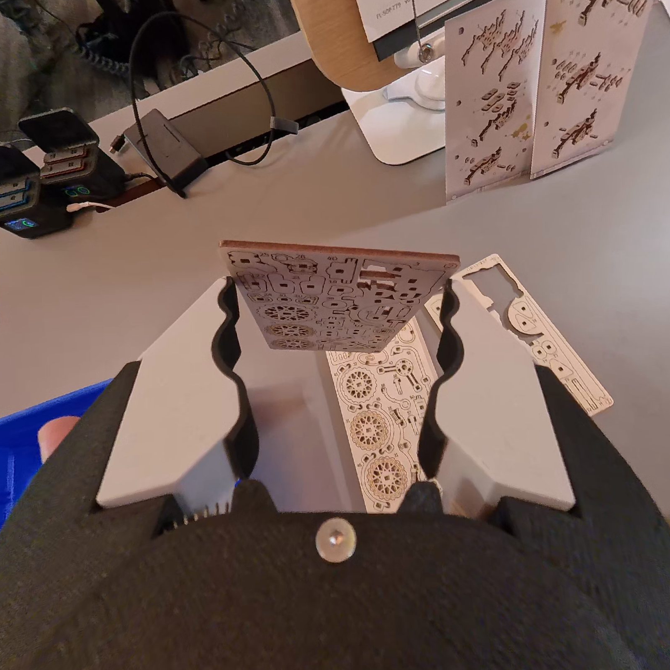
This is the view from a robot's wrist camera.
Query: Find the distance between the wooden sheet @ x=331, y=297 and the camera. [meters] Number only.
Result: 0.16
Query: Which of the spot at x=342, y=547 and the grey table @ x=158, y=301 is the camera farther from?
Result: grey table @ x=158, y=301
Query: From the camera, how far is the spot at x=562, y=388, in meters? Number only.
Result: 0.08
Query: Would the spot at x=474, y=306 be more than 0.27 m from the camera in this shot? (Y/N)
Result: N.
Query: What's farther from the viewpoint: the spot at x=371, y=470 or the spot at x=547, y=658?
Result: spot at x=371, y=470
Query: From the camera's viewpoint, is the spot at x=433, y=340 closer in than the spot at x=286, y=333? (Y/N)
Result: N.
